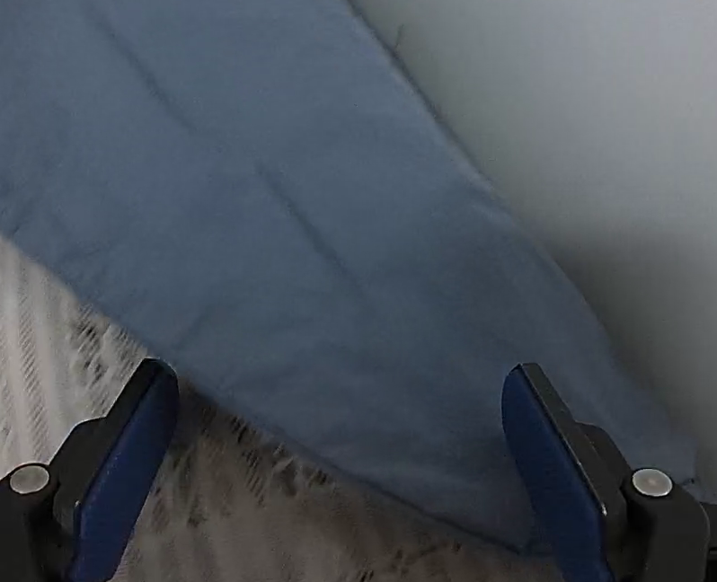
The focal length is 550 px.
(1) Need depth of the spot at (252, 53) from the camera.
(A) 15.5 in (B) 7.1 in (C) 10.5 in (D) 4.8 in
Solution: B
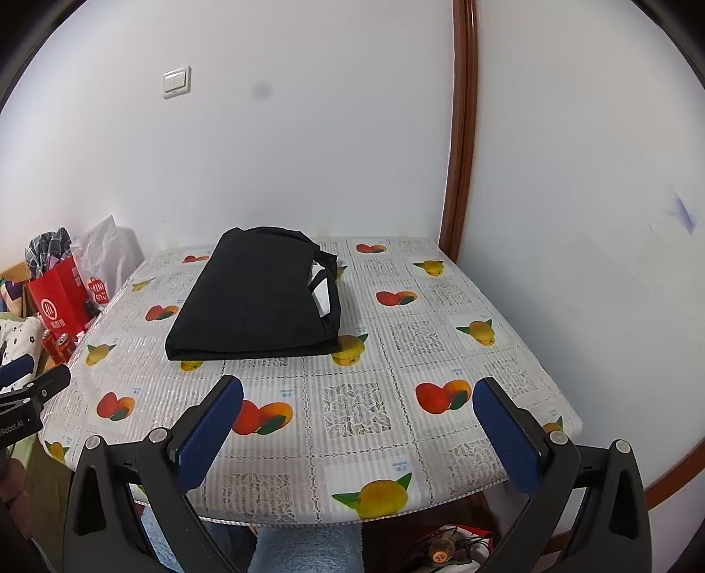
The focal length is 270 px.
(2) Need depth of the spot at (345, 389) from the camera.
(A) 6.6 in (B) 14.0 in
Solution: B
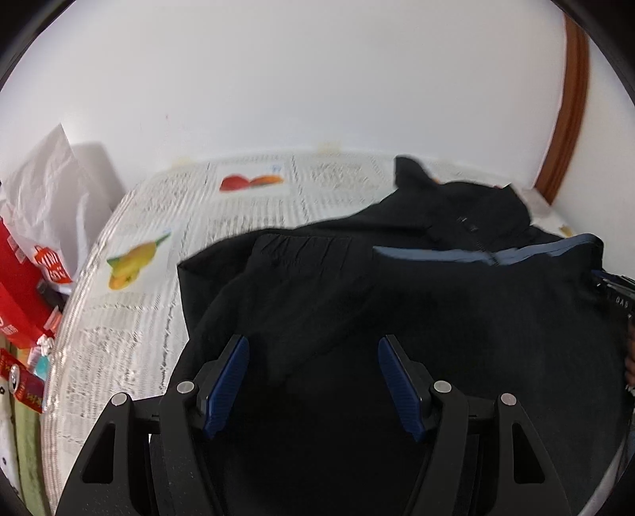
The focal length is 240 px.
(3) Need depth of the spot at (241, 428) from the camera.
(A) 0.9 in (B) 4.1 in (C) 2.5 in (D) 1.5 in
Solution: B
